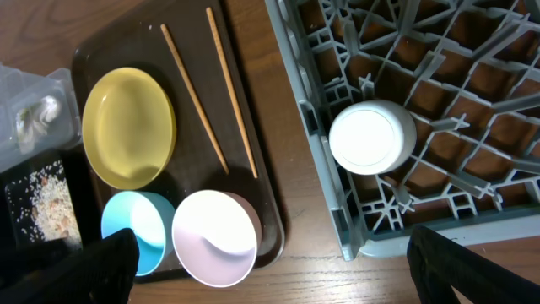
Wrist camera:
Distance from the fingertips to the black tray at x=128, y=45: 446 mm.
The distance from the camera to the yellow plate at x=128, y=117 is 431 mm.
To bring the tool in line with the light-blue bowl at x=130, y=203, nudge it left.
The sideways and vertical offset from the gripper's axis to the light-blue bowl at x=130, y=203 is 208 mm left and 172 mm down.
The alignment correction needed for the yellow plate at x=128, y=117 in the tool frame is 222 mm left and 61 mm down.
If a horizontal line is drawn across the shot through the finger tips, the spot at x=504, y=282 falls below it.
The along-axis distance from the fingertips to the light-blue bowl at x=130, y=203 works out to 266 mm.
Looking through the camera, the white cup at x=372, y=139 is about 210 mm away.
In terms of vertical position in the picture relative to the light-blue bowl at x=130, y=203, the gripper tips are further down.
